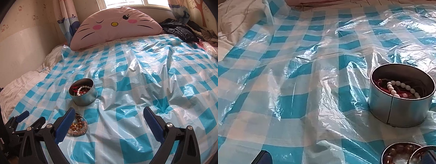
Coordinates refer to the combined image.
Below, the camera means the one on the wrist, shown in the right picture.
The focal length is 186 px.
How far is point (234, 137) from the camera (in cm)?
22.3
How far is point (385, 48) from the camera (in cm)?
43.5
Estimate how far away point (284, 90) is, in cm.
32.9
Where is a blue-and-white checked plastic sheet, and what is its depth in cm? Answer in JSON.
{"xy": [302, 91], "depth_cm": 32.3}
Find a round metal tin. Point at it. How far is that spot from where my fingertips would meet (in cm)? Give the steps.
Where the fingertips would meet: at (345, 149), depth ≈ 13.1 cm
Round metal tin: at (398, 112), depth ≈ 24.0 cm
Forward = object depth - fingertip depth = 24.0 - 13.1 = 10.9 cm
Right of the fingertips ≈ 7.1 cm
Down from the fingertips ≈ -1.9 cm
Total distance = sqrt(forward^2 + right^2 + down^2) = sqrt(10.9^2 + 7.1^2 + (-1.9)^2) = 13.1 cm
